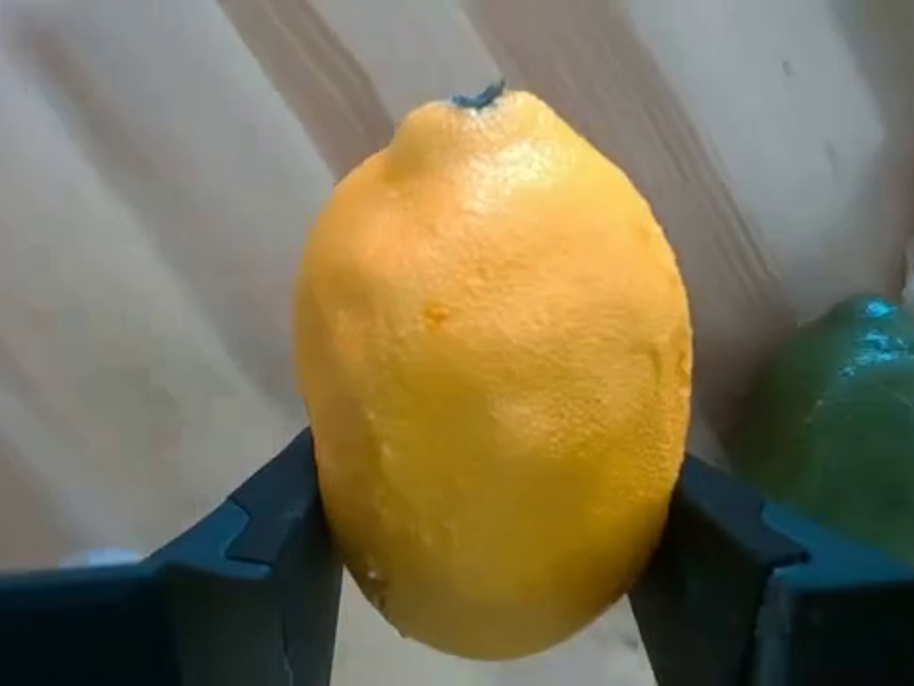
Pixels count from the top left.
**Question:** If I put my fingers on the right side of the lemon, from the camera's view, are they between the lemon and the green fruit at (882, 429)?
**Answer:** yes

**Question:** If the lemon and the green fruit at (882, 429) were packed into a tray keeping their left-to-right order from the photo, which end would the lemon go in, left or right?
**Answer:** left

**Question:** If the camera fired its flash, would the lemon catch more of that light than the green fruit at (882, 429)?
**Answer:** yes

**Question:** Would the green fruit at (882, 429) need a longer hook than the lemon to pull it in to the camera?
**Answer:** yes

